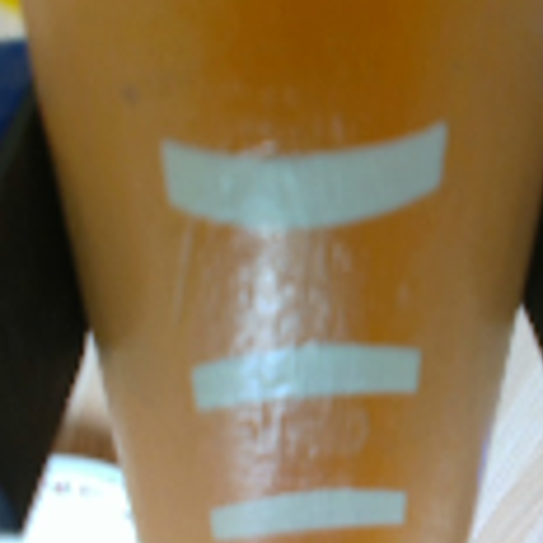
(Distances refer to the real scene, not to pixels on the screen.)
the spot at pixel (72,493) / the spot at pixel (531,395) distance - 294 mm.
sensor-to-spot at pixel (72,493) distance - 370 mm.
the spot at pixel (540,526) observed depth - 415 mm.
the spot at pixel (91,428) depth value - 376 mm.
spatial distance the spot at pixel (540,526) to the spot at pixel (53,540) - 338 mm.
depth at the spot at pixel (77,470) - 363 mm.
